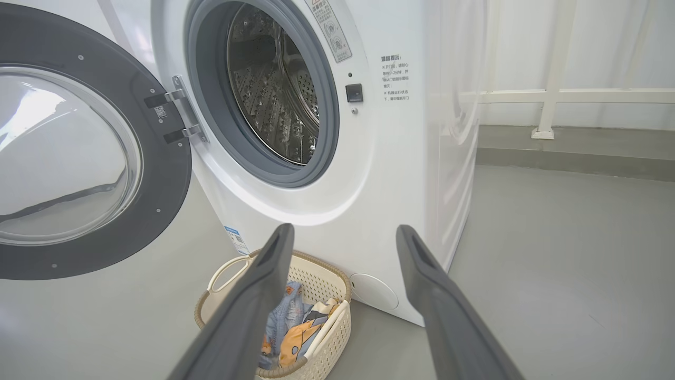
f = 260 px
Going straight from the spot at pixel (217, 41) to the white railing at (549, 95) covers 0.989 m.
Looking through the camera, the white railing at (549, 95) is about 0.825 m away.
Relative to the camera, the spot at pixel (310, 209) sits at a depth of 0.494 m.
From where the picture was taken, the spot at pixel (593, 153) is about 0.762 m away.
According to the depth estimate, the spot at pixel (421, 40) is 0.237 m from the camera.
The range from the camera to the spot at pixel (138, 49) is 0.487 m.
